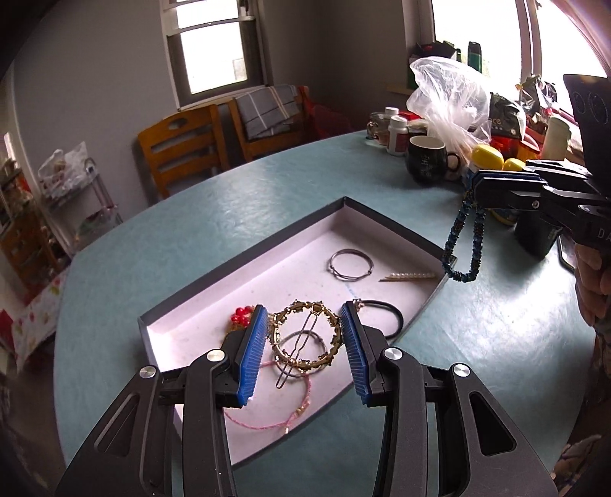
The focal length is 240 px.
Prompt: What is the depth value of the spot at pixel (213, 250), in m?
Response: About 0.318 metres.

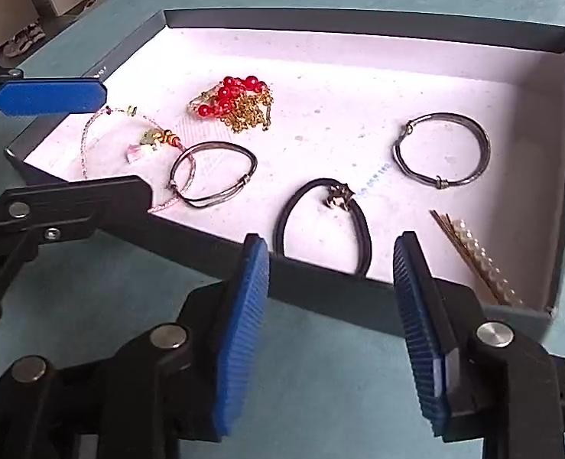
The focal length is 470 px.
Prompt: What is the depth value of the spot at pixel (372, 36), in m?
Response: About 0.260 metres.

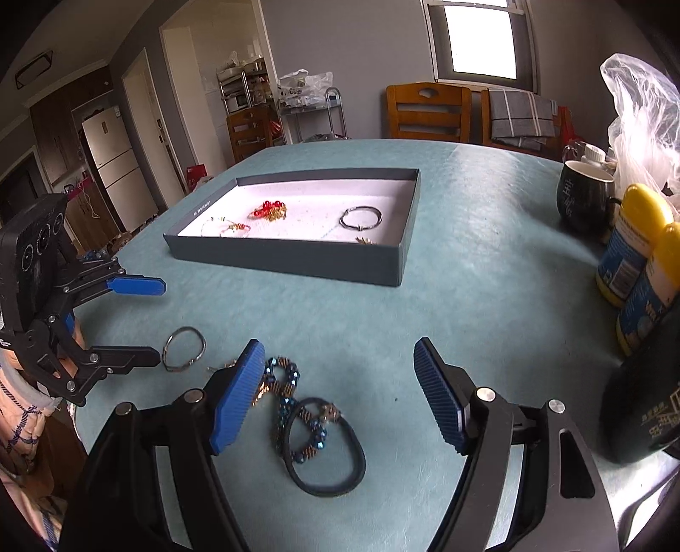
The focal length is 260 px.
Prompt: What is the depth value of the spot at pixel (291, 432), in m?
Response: About 0.133 metres.

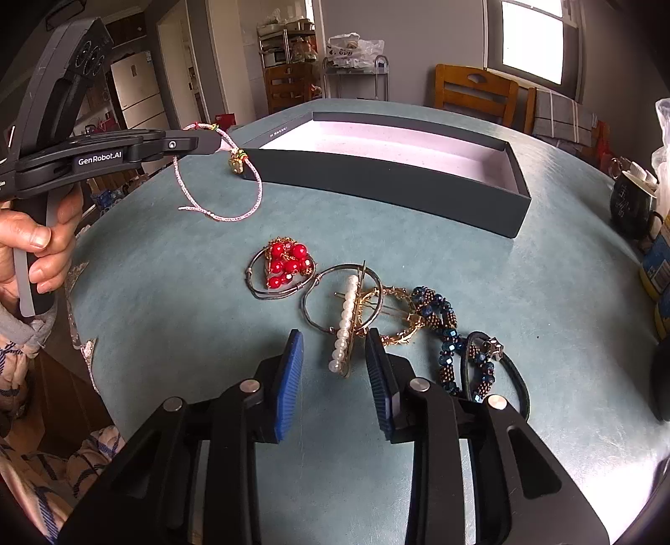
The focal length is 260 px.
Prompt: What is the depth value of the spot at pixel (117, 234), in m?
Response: About 0.244 metres.

